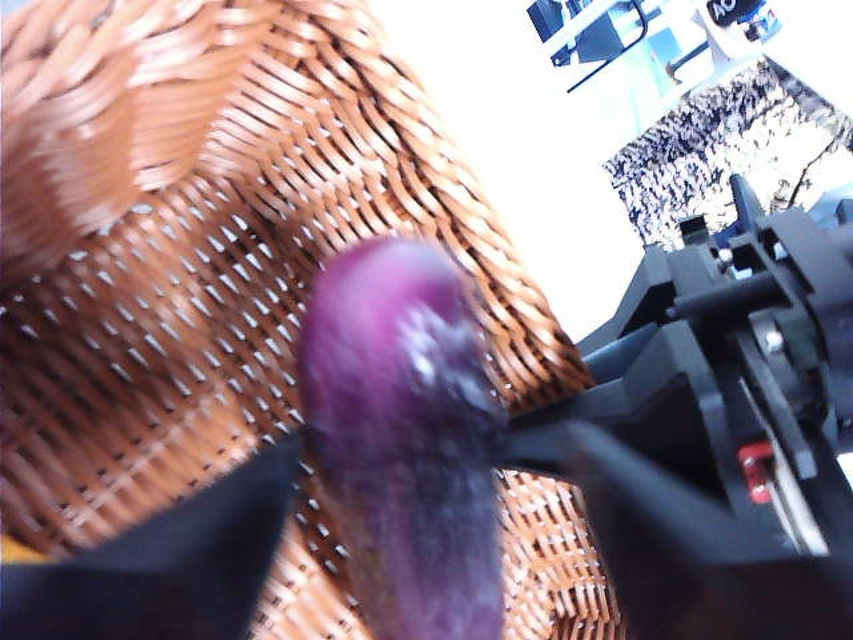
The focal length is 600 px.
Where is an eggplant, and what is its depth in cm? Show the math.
Pixel: (401, 495)
Edges: (307, 438), (495, 438)
Size in pixels = 495 - 307 = 188 px
Real size ≈ 4.1 cm
Distance = focal length * real size / size in pixels = 600 * 4.1 / 188 = 13.1 cm
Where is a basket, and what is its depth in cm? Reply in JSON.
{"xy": [175, 322], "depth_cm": 21.7}
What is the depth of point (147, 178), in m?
0.205
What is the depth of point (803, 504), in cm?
15.4
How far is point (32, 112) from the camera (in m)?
0.140
